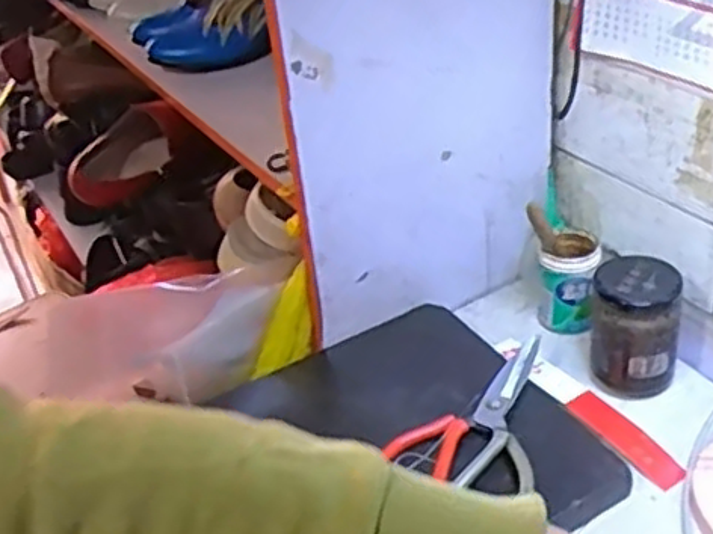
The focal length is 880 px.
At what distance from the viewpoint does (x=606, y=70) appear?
71.9 centimetres

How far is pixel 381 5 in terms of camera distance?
64.8cm

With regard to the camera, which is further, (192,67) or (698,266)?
(192,67)

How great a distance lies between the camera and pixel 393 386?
729 millimetres

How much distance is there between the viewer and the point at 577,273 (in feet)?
2.437

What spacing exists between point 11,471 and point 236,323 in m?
0.502

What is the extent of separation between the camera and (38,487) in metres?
0.231

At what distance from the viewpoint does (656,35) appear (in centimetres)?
65.6

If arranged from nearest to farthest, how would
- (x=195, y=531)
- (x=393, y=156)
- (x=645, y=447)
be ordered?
(x=195, y=531), (x=645, y=447), (x=393, y=156)

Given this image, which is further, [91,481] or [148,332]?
[148,332]

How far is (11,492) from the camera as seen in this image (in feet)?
0.765

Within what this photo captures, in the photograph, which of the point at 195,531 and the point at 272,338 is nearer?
the point at 195,531

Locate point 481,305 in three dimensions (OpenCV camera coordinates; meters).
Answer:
(0.119, 0.037, 0.835)

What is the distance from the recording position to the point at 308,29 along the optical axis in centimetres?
62.3

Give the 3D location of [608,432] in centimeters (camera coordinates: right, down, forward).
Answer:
(19.3, 12.7, 66.7)

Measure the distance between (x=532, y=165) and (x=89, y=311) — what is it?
1.324 feet

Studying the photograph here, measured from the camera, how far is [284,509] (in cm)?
23.5

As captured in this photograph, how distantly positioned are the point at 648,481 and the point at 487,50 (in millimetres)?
359

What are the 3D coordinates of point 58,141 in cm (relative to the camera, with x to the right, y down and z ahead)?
(-44.5, -18.8, 132.2)

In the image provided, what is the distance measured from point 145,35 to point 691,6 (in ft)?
2.050

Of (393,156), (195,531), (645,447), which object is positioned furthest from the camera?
(393,156)

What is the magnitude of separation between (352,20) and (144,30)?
1.484 feet

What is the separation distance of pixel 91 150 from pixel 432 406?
19.52 inches
